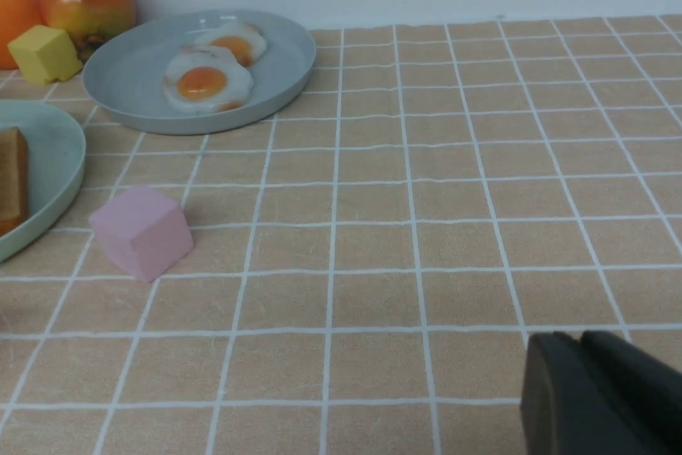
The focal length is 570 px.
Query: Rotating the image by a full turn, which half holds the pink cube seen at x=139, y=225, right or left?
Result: Left
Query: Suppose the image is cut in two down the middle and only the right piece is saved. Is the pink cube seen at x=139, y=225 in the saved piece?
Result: No
